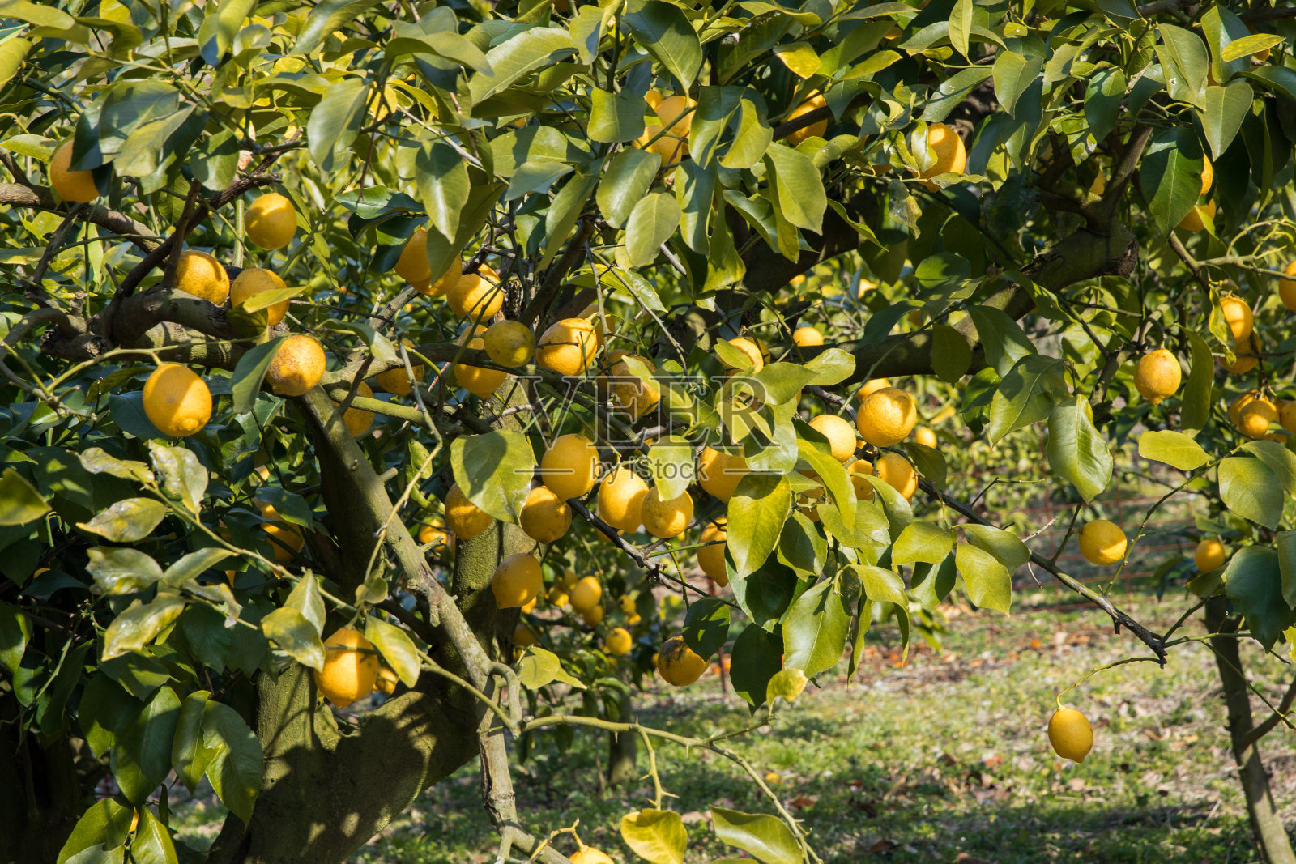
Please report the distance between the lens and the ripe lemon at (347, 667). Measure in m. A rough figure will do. roughly 1.13 m
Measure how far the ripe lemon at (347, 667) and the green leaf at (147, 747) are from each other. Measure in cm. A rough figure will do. roughly 20 cm
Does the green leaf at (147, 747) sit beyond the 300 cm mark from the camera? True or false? false
